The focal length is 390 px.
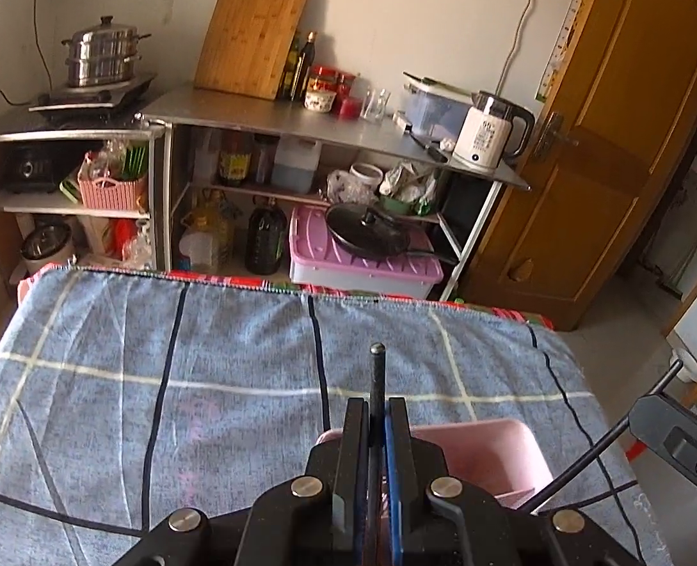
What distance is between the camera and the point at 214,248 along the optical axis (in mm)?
1426

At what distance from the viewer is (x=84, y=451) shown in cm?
26.8

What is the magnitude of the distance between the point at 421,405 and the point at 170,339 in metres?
0.283

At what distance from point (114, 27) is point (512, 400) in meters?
1.369

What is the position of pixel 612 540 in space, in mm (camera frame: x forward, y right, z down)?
(50, 50, 49)

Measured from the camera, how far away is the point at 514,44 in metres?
1.271

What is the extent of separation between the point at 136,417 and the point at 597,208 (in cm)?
168.1

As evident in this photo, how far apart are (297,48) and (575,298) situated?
1656 mm

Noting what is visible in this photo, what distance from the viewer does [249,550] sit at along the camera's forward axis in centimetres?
5.7

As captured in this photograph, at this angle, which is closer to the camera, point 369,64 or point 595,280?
point 369,64

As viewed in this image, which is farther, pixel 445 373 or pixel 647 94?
pixel 647 94

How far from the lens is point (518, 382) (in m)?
0.472

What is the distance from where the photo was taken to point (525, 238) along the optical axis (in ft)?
4.734

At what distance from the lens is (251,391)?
371 millimetres

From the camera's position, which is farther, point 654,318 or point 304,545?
point 654,318

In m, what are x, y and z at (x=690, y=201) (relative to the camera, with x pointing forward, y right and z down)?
(2.412, 2.953, -0.783)

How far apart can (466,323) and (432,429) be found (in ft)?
1.083

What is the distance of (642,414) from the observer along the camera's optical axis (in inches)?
4.40

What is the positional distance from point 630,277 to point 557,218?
2.074 metres

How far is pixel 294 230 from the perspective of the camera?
1.373 meters

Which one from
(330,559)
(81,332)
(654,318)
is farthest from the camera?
(654,318)

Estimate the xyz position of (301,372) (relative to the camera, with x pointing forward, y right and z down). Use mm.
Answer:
(405, -50, 94)

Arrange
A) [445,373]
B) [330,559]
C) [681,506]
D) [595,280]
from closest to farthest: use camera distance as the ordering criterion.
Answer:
[330,559], [445,373], [681,506], [595,280]
